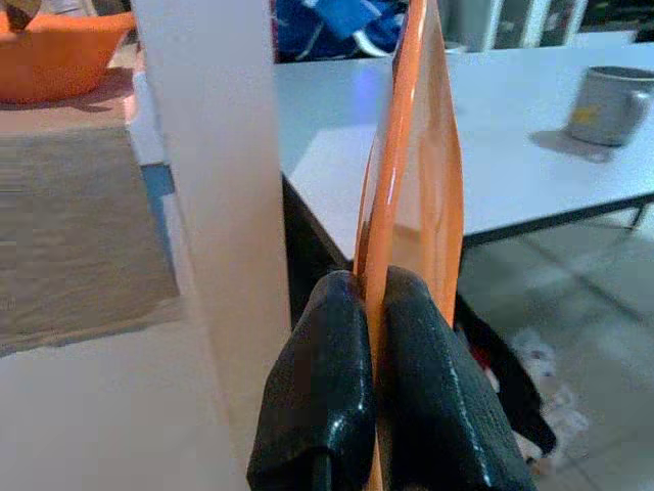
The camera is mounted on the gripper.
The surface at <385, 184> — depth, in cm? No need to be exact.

8 cm

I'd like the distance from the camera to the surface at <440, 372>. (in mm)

61 mm

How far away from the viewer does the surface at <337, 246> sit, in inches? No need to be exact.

12 in

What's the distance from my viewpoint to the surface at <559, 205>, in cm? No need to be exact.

38 cm

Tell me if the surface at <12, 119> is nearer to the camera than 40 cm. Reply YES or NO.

YES

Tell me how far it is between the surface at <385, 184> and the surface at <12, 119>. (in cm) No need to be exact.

32 cm

